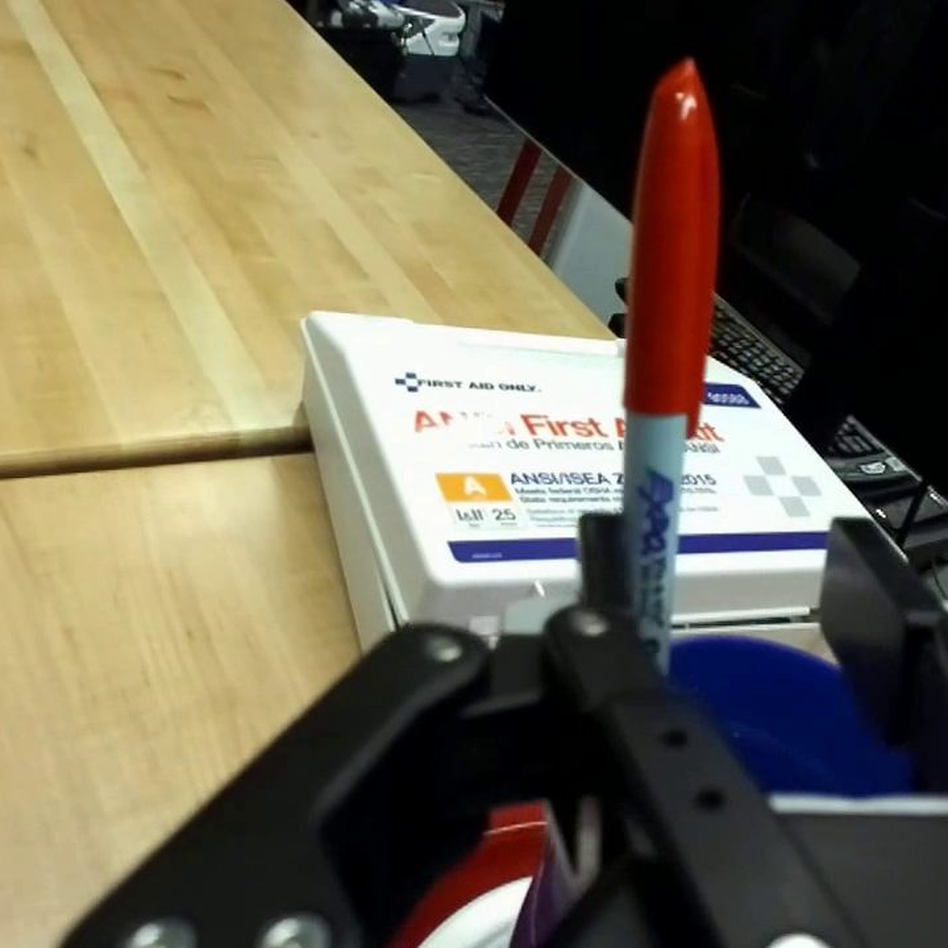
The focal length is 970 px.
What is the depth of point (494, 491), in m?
0.36
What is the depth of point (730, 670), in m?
0.20
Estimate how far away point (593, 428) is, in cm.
41.4
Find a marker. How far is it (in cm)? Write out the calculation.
Pixel: (673, 303)
Endpoints: (625, 359), (705, 365)
Apparent size = √((705 − 625)² + (365 − 359)²) = 80 px
Physical size ≈ 1.3 cm
Distance from the camera = focal length × physical size / apparent size = 970 × 1.3 / 80 = 15.8 cm
